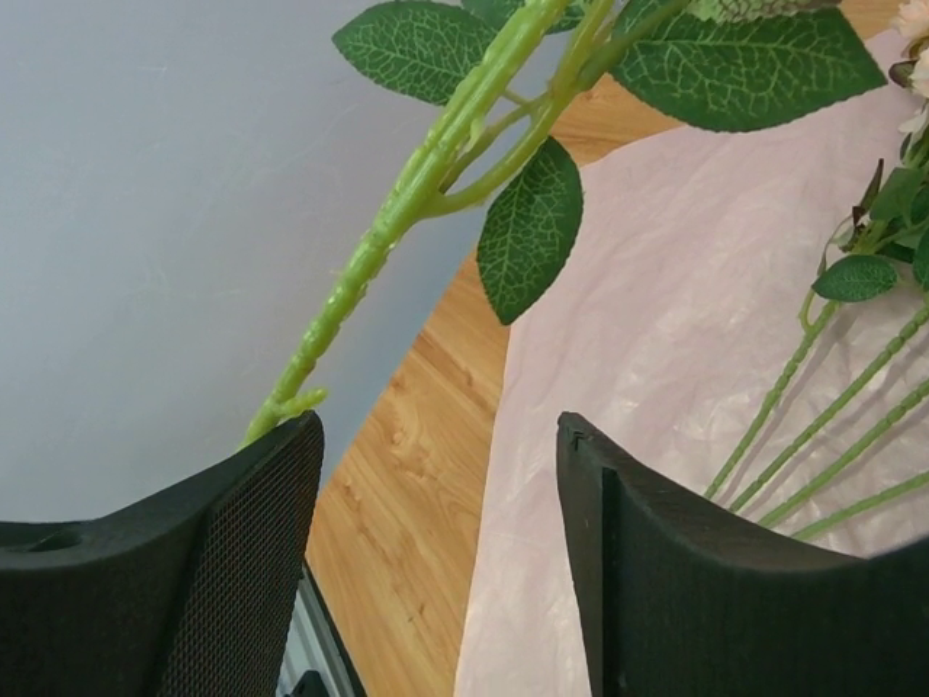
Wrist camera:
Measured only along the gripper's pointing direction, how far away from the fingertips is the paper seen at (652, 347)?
8.0 in in the pointing direction.

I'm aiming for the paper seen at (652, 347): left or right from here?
Right, no doubt.

